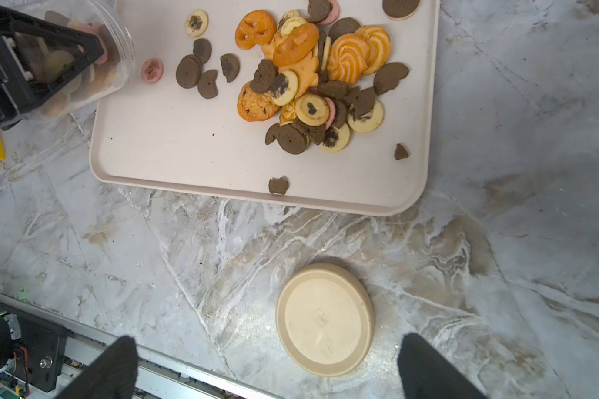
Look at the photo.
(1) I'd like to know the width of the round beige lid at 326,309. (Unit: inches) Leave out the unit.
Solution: 3.2
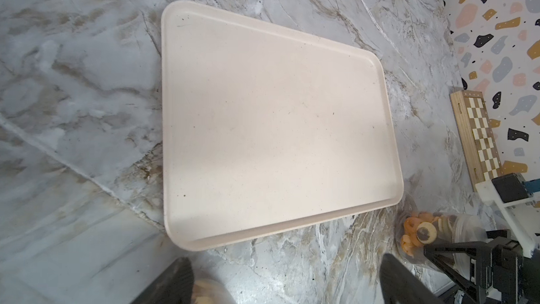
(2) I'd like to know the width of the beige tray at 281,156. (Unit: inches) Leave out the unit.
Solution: 10.7
